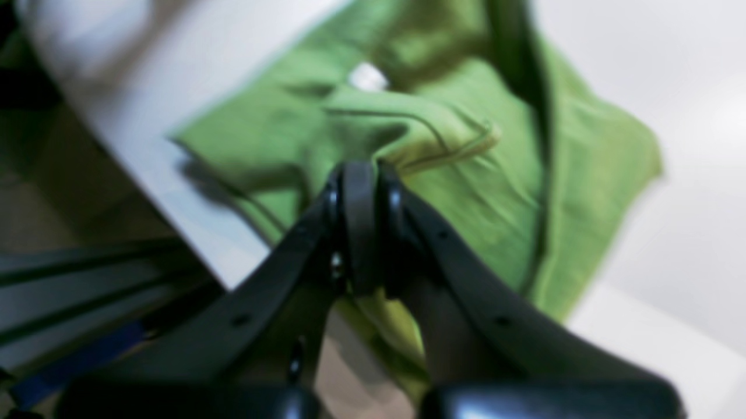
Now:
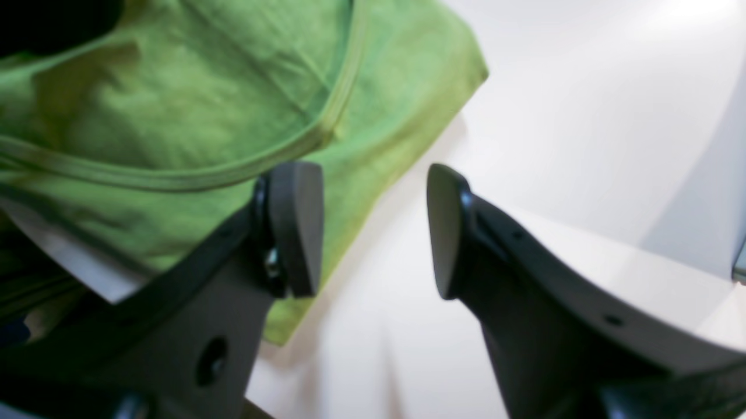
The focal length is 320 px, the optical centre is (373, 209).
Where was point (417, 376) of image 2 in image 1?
out of view
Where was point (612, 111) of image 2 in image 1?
out of view
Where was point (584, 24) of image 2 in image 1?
[733, 121]
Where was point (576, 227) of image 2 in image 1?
[706, 331]
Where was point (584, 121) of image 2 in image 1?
[725, 220]
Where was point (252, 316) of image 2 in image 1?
on the gripper
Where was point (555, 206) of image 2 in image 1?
[686, 306]
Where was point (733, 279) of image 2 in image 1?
out of view
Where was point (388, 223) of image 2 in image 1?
hidden
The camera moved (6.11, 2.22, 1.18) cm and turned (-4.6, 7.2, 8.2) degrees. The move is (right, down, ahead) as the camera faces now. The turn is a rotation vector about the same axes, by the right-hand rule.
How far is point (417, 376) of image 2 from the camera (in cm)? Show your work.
Same point in image 1: out of view, so can't triangulate
Estimated depth: about 21.9 cm
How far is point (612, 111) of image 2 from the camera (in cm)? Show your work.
Same point in image 1: out of view, so can't triangulate
Estimated depth: about 25.8 cm
